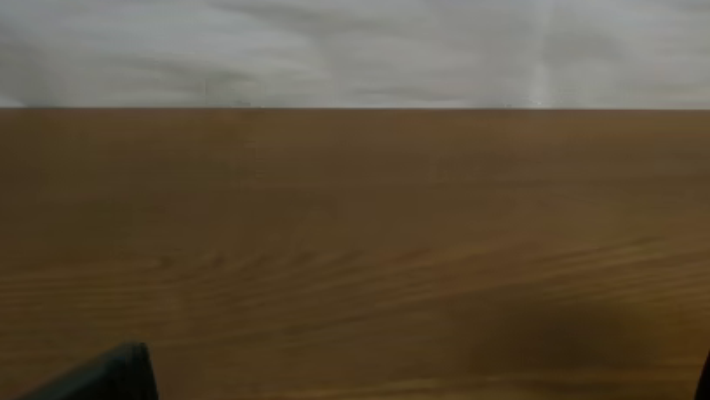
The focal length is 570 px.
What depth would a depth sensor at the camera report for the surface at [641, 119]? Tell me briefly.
Depth: 645 mm.
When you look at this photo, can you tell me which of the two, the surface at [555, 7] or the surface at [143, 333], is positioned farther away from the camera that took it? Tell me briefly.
the surface at [555, 7]
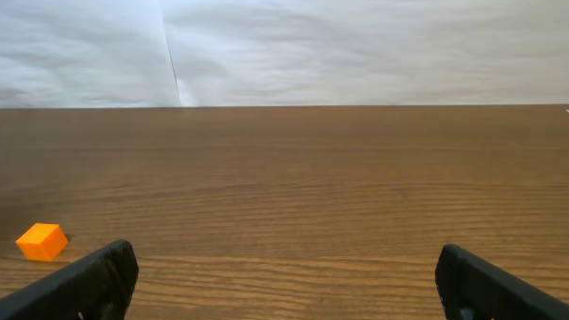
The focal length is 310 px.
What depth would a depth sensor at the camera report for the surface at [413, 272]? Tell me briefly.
Depth: 294 mm.
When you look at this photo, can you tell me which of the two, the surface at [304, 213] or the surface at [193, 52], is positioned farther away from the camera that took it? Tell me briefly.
the surface at [193, 52]
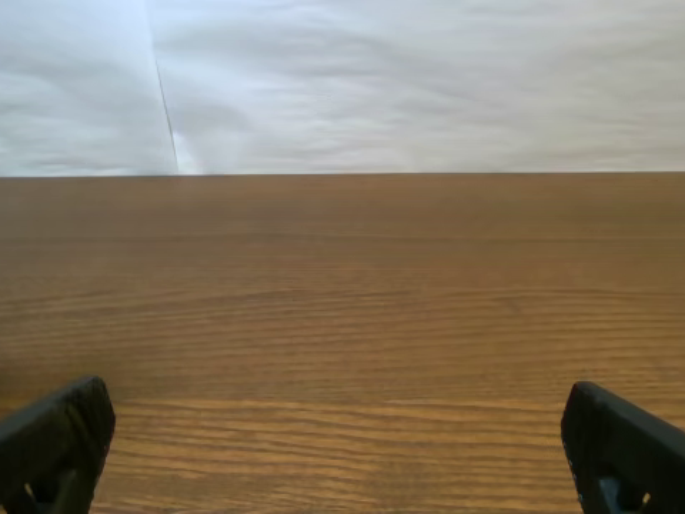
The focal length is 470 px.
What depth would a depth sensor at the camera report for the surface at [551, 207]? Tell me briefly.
Depth: 553 mm.
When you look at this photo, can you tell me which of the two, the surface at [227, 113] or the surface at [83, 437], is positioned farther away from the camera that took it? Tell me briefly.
the surface at [227, 113]
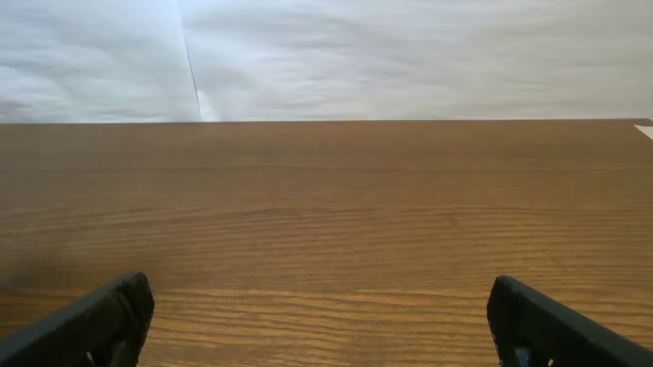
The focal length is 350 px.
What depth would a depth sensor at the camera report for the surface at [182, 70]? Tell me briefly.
Depth: 592 mm.
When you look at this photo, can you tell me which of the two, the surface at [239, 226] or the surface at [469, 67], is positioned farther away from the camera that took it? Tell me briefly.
the surface at [469, 67]
